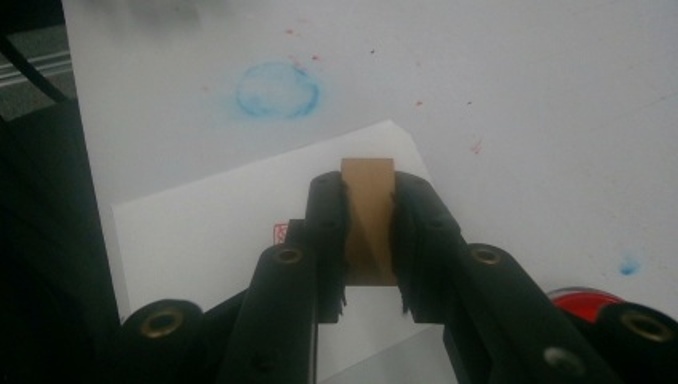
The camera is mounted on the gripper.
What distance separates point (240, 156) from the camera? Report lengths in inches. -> 7.3
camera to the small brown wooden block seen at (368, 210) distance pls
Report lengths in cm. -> 10.2
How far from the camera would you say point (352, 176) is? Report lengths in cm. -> 10.7
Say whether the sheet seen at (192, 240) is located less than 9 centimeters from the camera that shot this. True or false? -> false
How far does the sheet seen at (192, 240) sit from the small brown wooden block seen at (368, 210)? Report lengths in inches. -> 3.9
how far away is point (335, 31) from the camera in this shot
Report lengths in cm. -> 23.5
